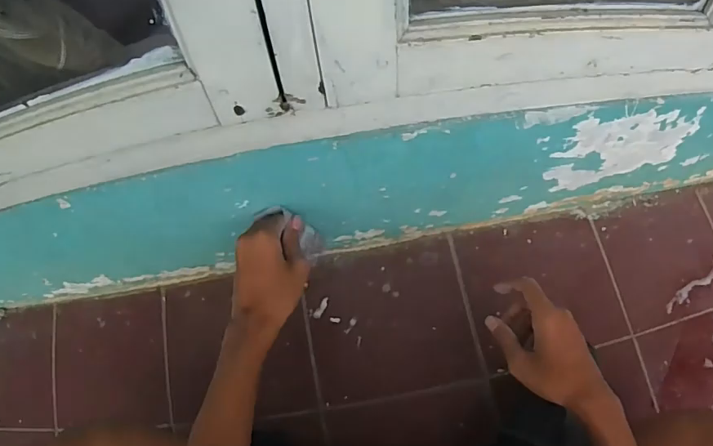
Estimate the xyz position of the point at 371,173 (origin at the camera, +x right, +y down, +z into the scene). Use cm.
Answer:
(1.5, -4.9, 50.3)

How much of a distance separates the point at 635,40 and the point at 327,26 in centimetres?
25.6

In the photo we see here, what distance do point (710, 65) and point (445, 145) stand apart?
284mm

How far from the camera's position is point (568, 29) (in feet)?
1.140

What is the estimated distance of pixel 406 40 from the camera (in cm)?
35.0

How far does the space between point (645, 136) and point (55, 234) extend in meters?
0.688

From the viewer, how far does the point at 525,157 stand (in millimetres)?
511

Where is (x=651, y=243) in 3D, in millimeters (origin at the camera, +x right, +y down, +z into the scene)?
(402, 32, 606)

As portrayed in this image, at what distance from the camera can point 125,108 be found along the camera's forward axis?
370 millimetres

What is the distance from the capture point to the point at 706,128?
1.621 feet

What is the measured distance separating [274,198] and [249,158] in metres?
0.072

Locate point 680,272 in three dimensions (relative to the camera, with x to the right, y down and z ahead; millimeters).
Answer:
(438, 73, 582)

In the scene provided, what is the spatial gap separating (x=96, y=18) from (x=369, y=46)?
27.6 cm

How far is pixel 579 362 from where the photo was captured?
38.8 centimetres

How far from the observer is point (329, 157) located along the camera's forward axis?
0.468m

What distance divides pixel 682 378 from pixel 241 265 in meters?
0.546

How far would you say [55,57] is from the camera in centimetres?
36.2

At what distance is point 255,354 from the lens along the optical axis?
442 mm
